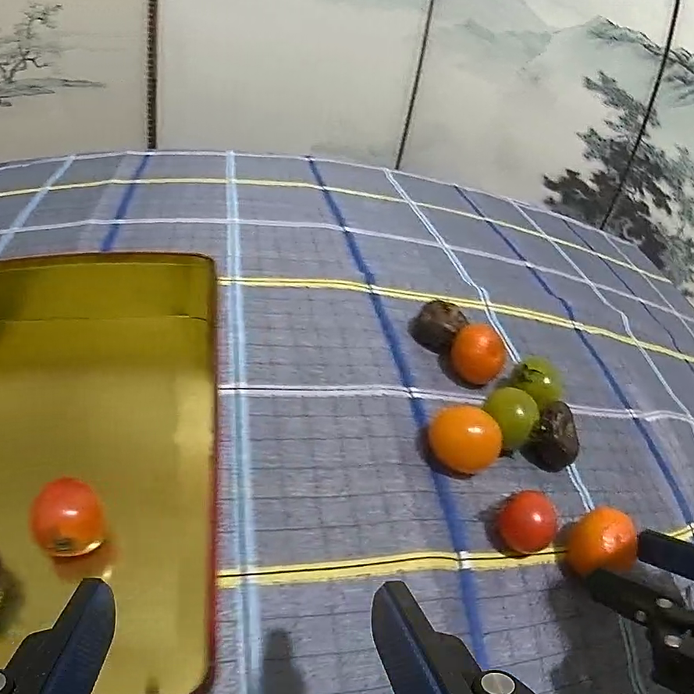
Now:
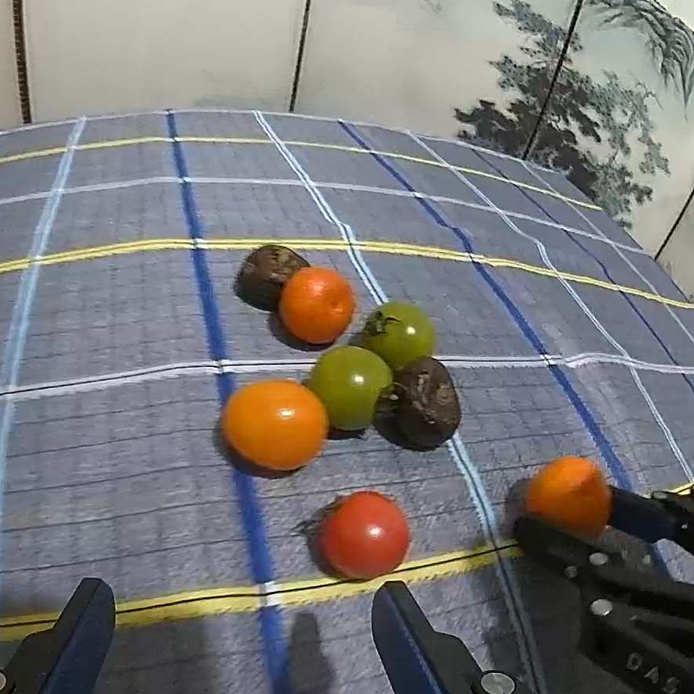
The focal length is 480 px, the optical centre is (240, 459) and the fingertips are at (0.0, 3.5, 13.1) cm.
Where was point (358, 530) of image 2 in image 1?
[527, 518]
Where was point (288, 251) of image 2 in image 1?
[455, 308]
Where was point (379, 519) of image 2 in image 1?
[540, 511]
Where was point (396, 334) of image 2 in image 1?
[538, 382]
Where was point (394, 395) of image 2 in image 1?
[543, 426]
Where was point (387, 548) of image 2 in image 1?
[545, 532]
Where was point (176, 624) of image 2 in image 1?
[406, 575]
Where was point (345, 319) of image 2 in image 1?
[499, 367]
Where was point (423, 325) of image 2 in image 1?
[554, 377]
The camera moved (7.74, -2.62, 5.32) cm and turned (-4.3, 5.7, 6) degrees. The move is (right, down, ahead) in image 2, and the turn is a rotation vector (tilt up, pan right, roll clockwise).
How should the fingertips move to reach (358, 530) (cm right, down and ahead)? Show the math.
Same point in image 1: (527, 518)
Lens distortion: too large to triangulate
Depth ≈ 15.4 cm
Right of the camera = (x - centre x) · depth / focal length = (358 - 240) · 15.4 / 480 = 3.8 cm
Down from the camera = (y - centre y) · depth / focal length = (530 - 459) · 15.4 / 480 = 2.3 cm
Offset = (right, down, depth) - fingertips = (3.8, 2.3, 15.4) - (0.0, 3.5, 13.1) = (3.8, -1.2, 2.3) cm
If I closed now, would that point be between the fingertips? no
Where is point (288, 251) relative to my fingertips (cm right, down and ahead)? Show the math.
Same point in image 1: (455, 308)
Lens distortion: too large to triangulate
Depth ≈ 23.5 cm
Right of the camera ≈ 2.5 cm
Down from the camera ≈ -11.0 cm
Offset = (right, down, depth) - fingertips = (2.5, -11.0, 23.5) - (0.0, 3.5, 13.1) = (2.5, -14.5, 10.4) cm
If I closed now, would that point be between the fingertips? no
